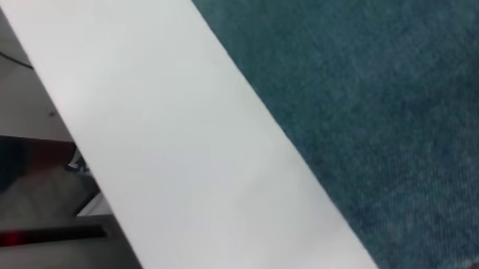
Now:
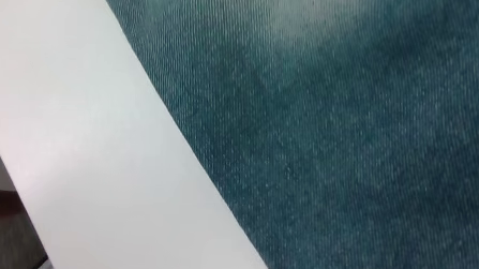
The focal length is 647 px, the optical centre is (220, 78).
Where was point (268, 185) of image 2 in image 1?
[303, 83]
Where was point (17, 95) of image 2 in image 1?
[51, 15]
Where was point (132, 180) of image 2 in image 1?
[168, 88]
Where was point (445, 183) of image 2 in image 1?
out of view
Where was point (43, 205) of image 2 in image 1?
[82, 118]
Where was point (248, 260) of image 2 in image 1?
[285, 157]
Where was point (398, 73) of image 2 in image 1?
out of view
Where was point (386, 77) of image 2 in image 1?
out of view
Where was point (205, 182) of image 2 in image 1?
[240, 85]
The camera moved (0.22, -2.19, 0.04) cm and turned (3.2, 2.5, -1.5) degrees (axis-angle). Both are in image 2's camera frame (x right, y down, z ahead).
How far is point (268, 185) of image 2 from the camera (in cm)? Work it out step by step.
Same point in image 1: (303, 83)
Lens distortion: small
With the camera's turn undone = (303, 83) rotated by (-3.2, -2.5, 1.5) degrees = (274, 121)
Disparity in y = 121 − 185 = -64 px
Pixels from centre = 121 − 78 = 43 px
Depth = (focal length × move down − pixels from centre × move ahead) / disparity = (647 × (-2.19) − 43 × 0.04) / (-64) = (-1416.93 − 1.72) / (-64) = -1418.65 / (-64) = 22.2 cm
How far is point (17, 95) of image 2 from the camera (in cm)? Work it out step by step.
Same point in image 1: (51, 15)
Lens distortion: small
With the camera's turn undone = (51, 15) rotated by (-3.2, -2.5, 1.5) degrees = (22, 46)
Disparity in y = 46 − 95 = -49 px
Pixels from centre = 46 − 78 = -32 px
Depth = (focal length × move down − pixels from centre × move ahead) / disparity = (647 × (-2.19) − (-32) × 0.04) / (-49) = (-1416.93 − (-1.28)) / (-49) = -1415.65 / (-49) = 28.9 cm
